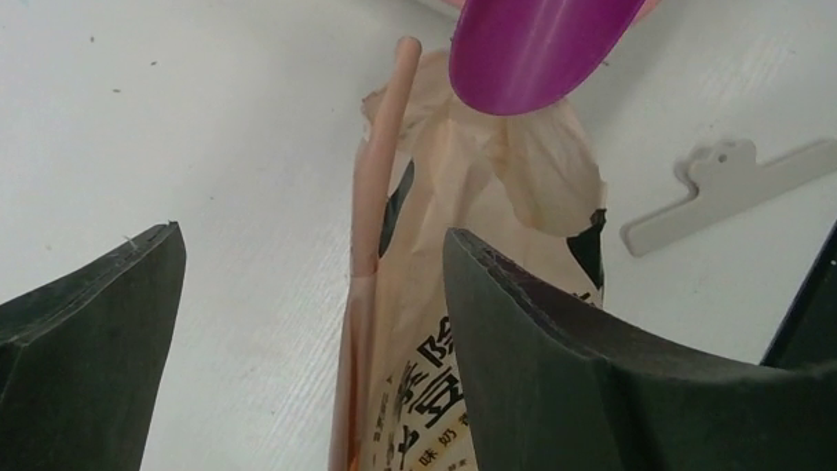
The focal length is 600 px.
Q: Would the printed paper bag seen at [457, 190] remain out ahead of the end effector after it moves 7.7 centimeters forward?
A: no
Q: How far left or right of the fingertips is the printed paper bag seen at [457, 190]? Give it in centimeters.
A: right 4.3 centimeters
